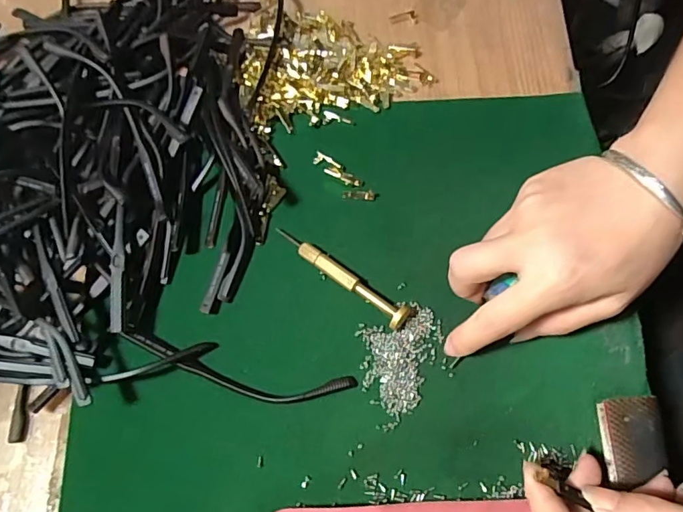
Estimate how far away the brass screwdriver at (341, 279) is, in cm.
27.8
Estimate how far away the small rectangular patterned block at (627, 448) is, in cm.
25.5
